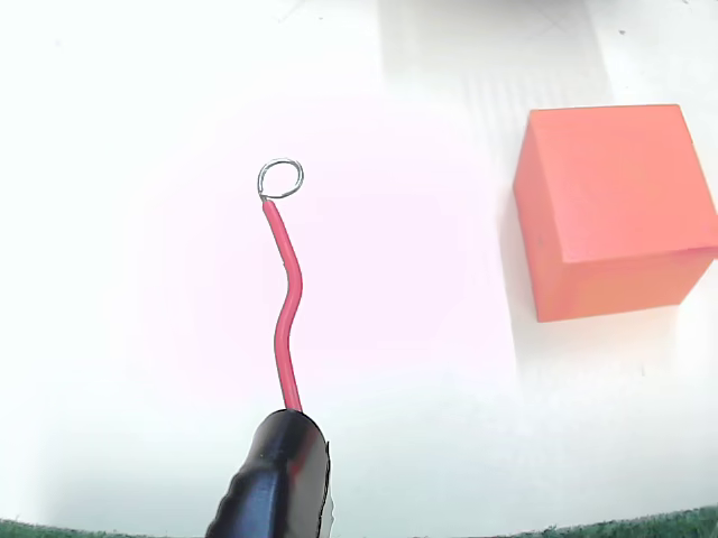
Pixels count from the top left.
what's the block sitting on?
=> A white surface
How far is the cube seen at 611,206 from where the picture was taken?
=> 21.3 centimetres
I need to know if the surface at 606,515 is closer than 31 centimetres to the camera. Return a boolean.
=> True
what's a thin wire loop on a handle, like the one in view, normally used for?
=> Picking up or transferring small samples
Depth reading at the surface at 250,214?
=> 26.6 centimetres
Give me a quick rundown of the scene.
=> A black holder at the bottom of the frame has a bent red stem ending in a small thin wire loop. A reddish-orange cube sits to the right on a bright white surface. There's a strip of green along the bottom edge and a dark object partly visible at the top.
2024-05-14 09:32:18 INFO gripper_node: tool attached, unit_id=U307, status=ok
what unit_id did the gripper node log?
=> The logged unit_id is U307.
